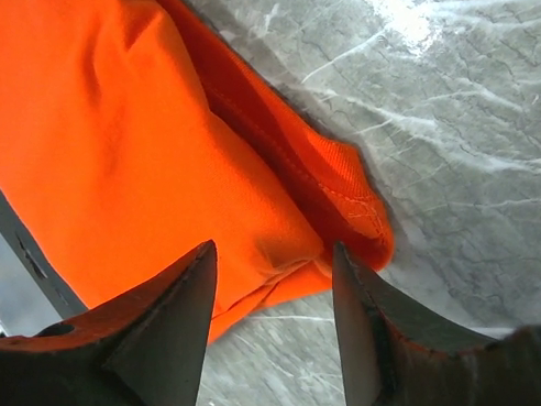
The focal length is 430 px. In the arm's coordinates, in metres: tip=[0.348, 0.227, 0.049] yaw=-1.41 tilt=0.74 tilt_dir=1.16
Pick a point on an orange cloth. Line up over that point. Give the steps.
Orange cloth: pixel (131, 140)
Where the gripper would land: (279, 247)
Error right in the picture ≈ -0.083 m
Error up in the picture ≈ 0.021 m
Picture right, in the arm's axes = (cos(yaw), sin(yaw)) = (cos(-1.41), sin(-1.41)) = (0.160, -0.987)
Picture up, in the arm's axes = (-sin(yaw), cos(yaw)) = (0.987, 0.160)
Move = error right · picture right + error up · picture up = -0.083 · (0.160, -0.987) + 0.021 · (0.987, 0.160) = (0.007, 0.085) m
New position = tip + move = (0.348, 0.227) + (0.007, 0.085) = (0.355, 0.312) m
Length of the move = √(0.007² + 0.085²) = 0.085 m
Lined up to begin with (within 0.02 m)? 0.085 ≥ 0.02, so no
